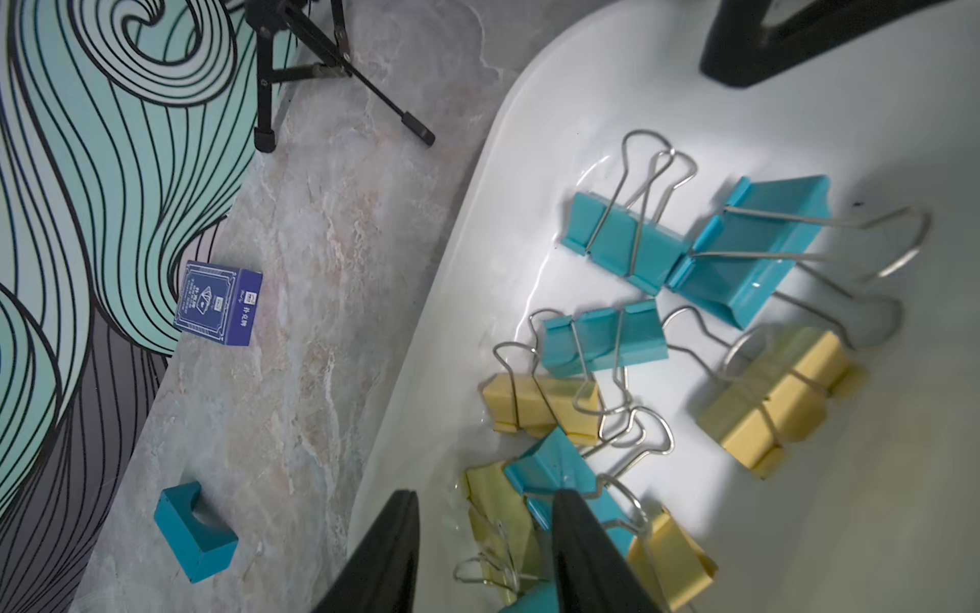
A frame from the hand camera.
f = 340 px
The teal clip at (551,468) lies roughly 6.4 cm from the fingertips.
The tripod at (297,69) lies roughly 31.2 cm from the fingertips.
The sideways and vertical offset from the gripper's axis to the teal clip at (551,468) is 3.0 cm to the right and 3.6 cm down.
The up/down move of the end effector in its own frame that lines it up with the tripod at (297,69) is 12.5 cm up.
